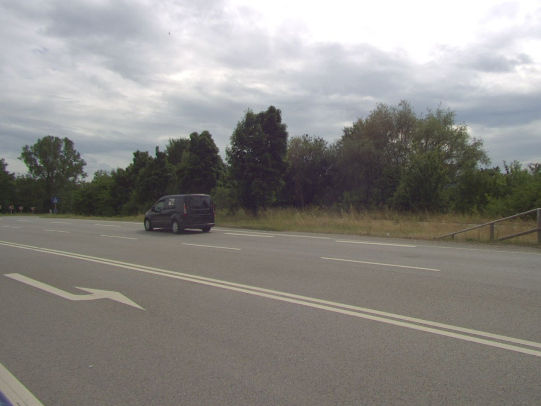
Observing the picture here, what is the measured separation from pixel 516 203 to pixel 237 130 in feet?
61.3

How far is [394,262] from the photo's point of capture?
8.98m

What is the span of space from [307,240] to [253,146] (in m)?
14.9

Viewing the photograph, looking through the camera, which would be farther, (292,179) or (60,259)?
(292,179)

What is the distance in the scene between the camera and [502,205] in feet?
74.0

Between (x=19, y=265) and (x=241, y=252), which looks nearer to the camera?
(x=19, y=265)

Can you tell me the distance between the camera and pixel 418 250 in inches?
430

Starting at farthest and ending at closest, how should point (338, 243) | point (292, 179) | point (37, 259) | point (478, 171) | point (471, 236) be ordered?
point (292, 179) → point (478, 171) → point (471, 236) → point (338, 243) → point (37, 259)

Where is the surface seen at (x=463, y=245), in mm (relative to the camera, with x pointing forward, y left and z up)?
(11799, -6042, -1286)

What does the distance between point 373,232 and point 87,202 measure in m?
51.8

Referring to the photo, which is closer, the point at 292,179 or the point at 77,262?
the point at 77,262

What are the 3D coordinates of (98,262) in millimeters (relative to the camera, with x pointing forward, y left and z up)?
(9899, 4285, -1447)

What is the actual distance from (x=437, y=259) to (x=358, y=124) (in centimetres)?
2925

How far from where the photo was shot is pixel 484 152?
3232cm

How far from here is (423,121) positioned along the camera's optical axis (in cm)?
3441

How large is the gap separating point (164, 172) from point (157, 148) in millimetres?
3068

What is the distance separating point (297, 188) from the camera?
37.4 metres

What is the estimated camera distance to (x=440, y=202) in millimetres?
25639

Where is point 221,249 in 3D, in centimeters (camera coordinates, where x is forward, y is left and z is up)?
(1219, 152, -141)

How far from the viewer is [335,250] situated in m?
11.5

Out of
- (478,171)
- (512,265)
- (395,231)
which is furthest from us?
(478,171)

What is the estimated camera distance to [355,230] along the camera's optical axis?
19.1 metres

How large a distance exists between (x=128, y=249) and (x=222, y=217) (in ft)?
15.7
